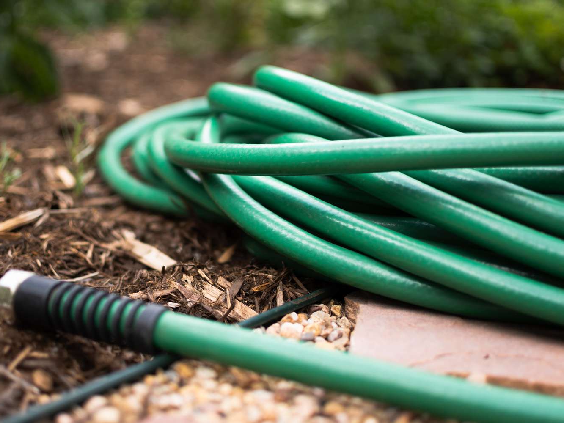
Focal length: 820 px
From where the picture was taken, the hose end fitting at x=9, y=292 is about forty-nine centimetres away.
The camera sees the light wood chip at x=143, y=251 at a depth of sixty-three centimetres.
Between the surface at x=474, y=279 and the hose end fitting at x=9, y=292, the distance is twenty-eight centimetres.
From where the picture was taken, the surface at x=116, y=203 is about seventy-three centimetres away.
Comparing the surface at x=243, y=106 and the surface at x=474, y=279, the more distant object is the surface at x=243, y=106.
